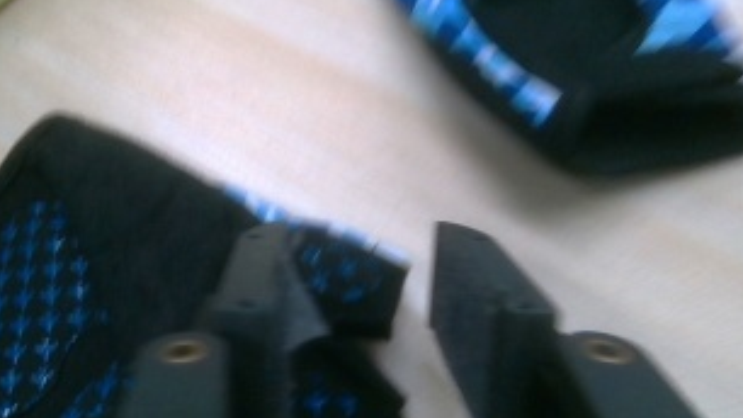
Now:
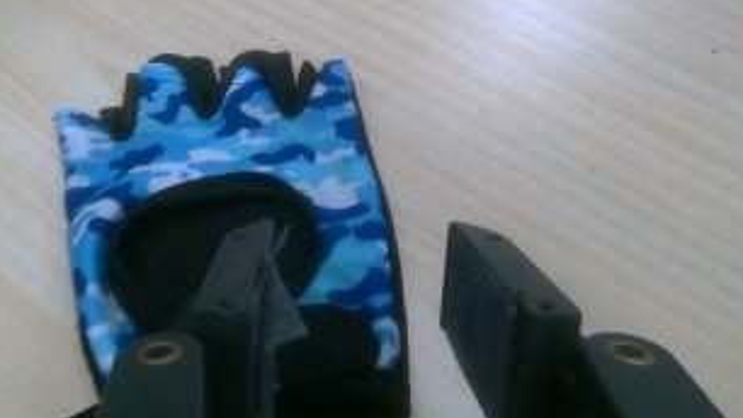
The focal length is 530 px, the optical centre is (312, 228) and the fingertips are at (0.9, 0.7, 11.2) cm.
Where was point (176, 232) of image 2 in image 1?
[513, 2]
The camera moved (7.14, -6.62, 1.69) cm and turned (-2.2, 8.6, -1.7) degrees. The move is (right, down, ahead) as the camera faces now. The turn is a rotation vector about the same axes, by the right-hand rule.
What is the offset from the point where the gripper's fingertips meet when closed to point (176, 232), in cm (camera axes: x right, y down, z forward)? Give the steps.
Same point in image 1: (513, 2)
Lens distortion: small
Corrected for the turn = (513, 2) rotated by (2.2, -8.6, 1.7) degrees = (435, -7)
Shift in x = 435 - 176 = 259 px
Pixels from centre = 435 - 312 = 123 px
Depth = (focal length × move right - pixels from centre × move ahead) / shift = (530 × 7.14 - 123 × 1.69) / 259 = (3784.2 - 207.87) / 259 = 3576.33 / 259 = 13.8 cm
Right of the camera = (x - centre x) × depth / focal length = (176 - 312) × 13.8 / 530 = -3.5 cm
Down from the camera = (y - centre y) × depth / focal length = (232 - 228) × 13.8 / 530 = 0.1 cm
From the fingertips = (right, down, depth) - fingertips = (-3.5, 0.1, 13.8) - (0.9, 0.7, 11.2) = (-4.4, -0.6, 2.6) cm
Between the fingers? no
